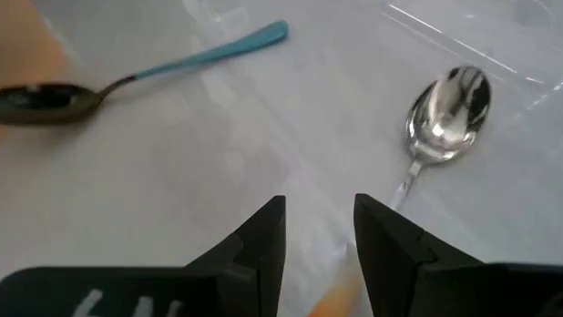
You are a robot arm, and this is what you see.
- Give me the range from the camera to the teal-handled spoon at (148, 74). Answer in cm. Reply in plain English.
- Measured from the camera, the teal-handled spoon at (148, 74) is 21.1 centimetres away.
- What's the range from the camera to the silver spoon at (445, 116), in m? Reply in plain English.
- Measured from the camera, the silver spoon at (445, 116) is 0.141 metres away.
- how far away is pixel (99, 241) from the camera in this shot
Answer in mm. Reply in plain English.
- The distance between the lens and pixel (99, 241) is 147 millimetres.
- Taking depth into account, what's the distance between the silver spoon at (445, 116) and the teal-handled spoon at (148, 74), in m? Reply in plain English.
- The real-world distance between the silver spoon at (445, 116) and the teal-handled spoon at (148, 74) is approximately 0.192 metres.
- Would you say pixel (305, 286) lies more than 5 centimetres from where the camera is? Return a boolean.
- True
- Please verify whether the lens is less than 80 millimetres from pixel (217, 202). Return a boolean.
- False
